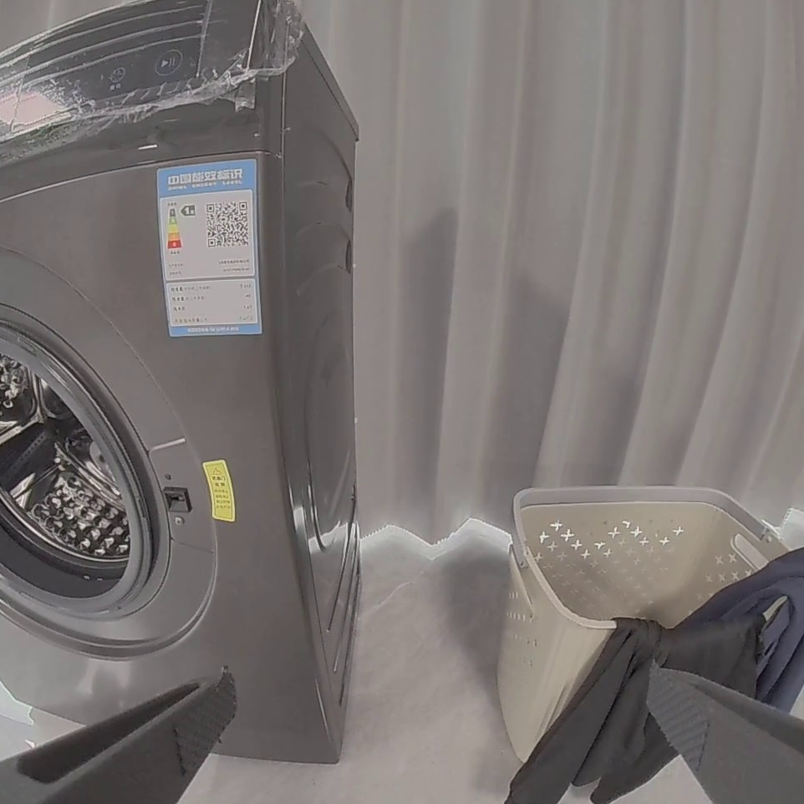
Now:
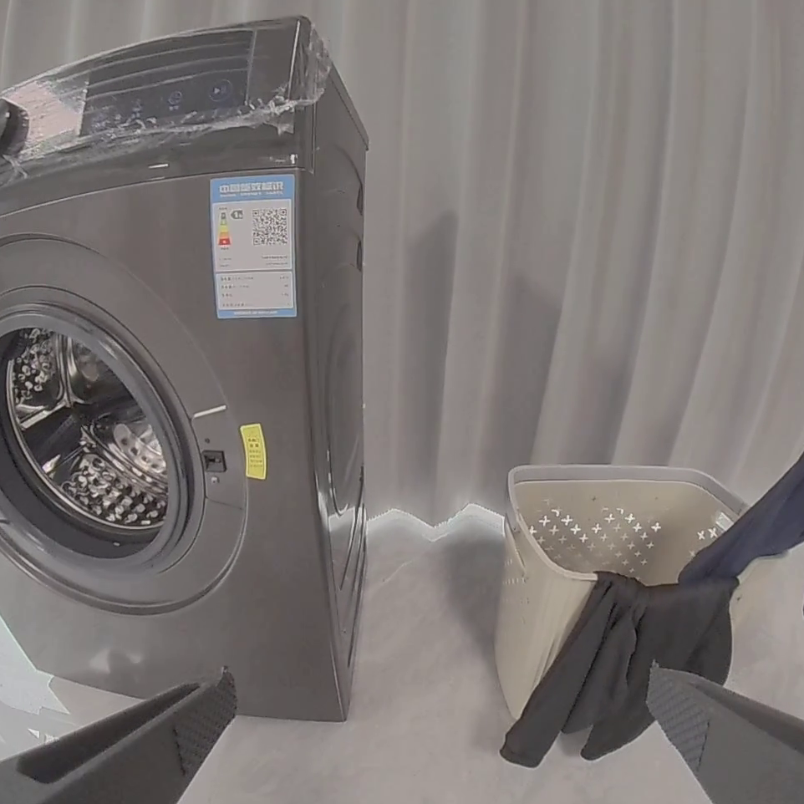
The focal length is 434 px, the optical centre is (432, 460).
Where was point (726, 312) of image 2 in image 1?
[742, 316]
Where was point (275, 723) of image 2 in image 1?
[262, 765]
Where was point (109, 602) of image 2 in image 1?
[81, 640]
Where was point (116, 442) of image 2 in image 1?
[93, 460]
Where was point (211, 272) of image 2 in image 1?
[161, 281]
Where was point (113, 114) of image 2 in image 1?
[50, 100]
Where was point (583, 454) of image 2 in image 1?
[591, 465]
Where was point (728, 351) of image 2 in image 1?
[743, 357]
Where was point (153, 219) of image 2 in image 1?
[94, 220]
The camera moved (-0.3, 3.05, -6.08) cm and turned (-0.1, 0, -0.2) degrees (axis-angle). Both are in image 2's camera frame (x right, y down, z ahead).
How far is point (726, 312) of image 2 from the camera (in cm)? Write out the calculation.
Same point in image 1: (742, 316)
Lens distortion: too large to triangulate
Depth: about 86.2 cm
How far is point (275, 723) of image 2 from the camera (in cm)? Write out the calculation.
Same point in image 1: (262, 765)
Lens distortion: too large to triangulate
Depth: about 60.5 cm
